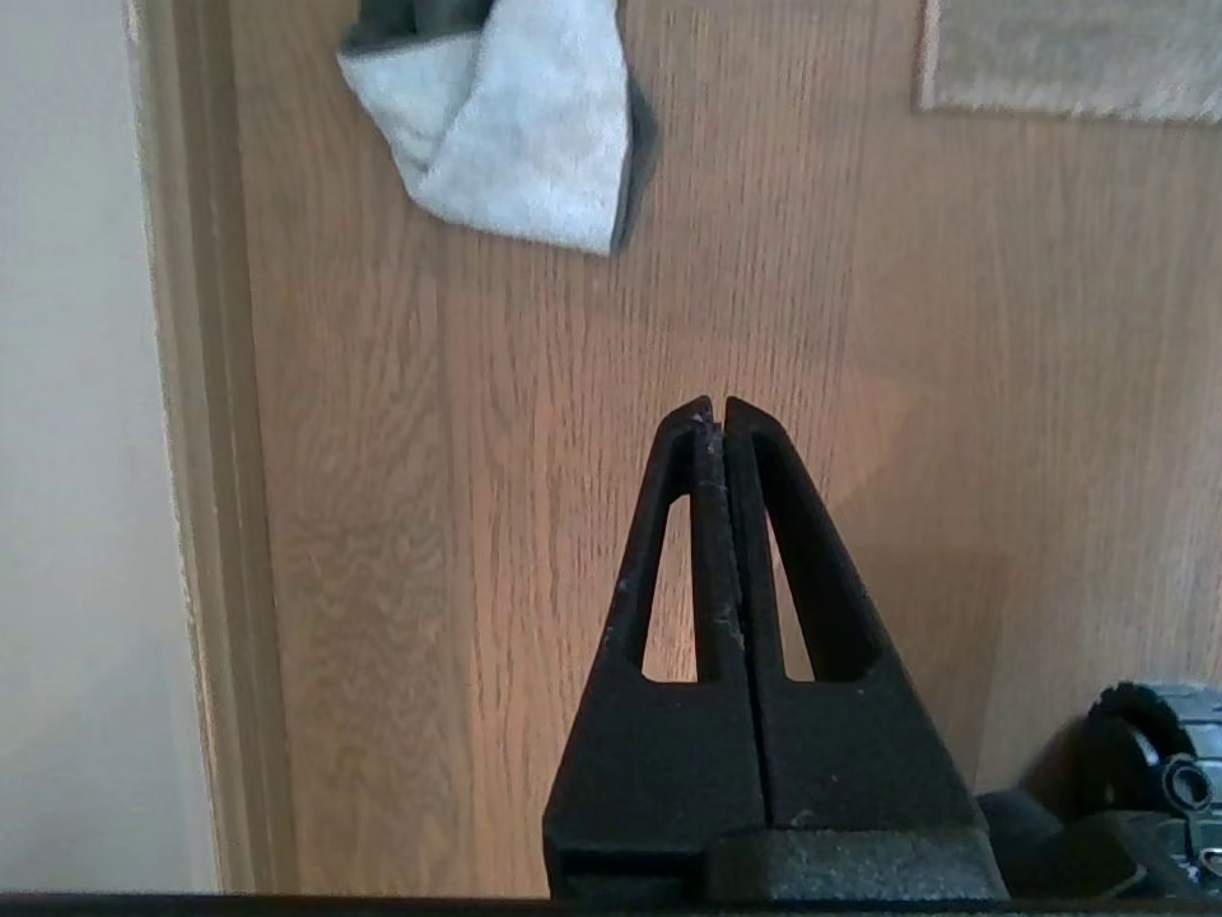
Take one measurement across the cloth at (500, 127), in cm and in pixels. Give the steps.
Real size ≈ 14.4 cm
Opposite edges: (377, 127), (633, 127)
Size in the image = 633 − 377 = 256 px
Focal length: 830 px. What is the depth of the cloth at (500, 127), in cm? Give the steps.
Depth = focal length × real size / size in the image = 830 × 14.4 / 256 = 46.7 cm
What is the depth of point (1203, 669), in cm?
58.0
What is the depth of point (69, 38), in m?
0.367
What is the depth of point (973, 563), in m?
0.563
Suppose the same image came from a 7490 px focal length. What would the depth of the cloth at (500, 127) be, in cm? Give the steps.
Depth = focal length × real size / size in the image = 7490 × 14.4 / 256 = 421.3 cm
